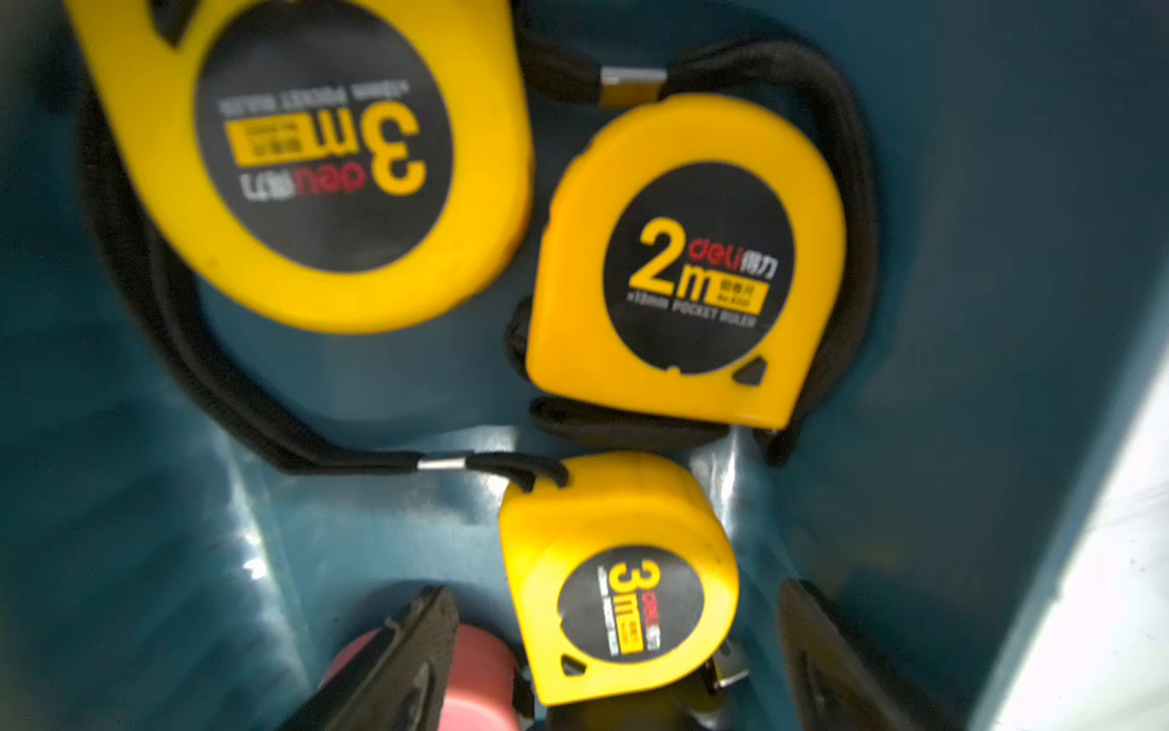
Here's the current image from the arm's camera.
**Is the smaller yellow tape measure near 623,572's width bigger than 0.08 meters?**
no

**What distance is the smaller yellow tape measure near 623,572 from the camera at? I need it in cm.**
8.7 centimeters

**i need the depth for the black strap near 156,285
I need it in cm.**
7.8 centimeters

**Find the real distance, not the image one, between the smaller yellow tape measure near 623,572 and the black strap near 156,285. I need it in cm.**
10.6 centimeters

